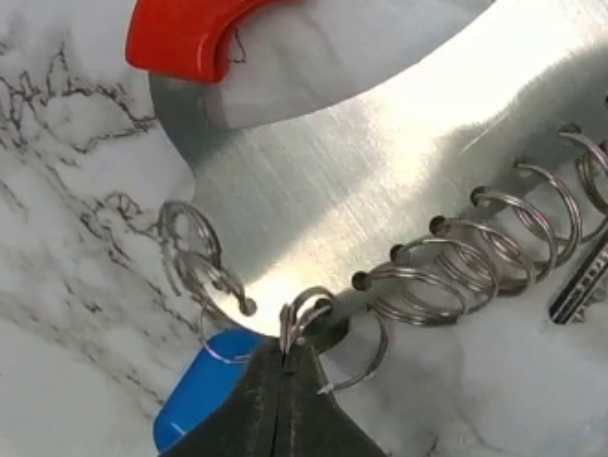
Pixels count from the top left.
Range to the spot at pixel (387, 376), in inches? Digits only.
6.5

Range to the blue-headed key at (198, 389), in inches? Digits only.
6.9

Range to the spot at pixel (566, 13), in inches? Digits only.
5.4

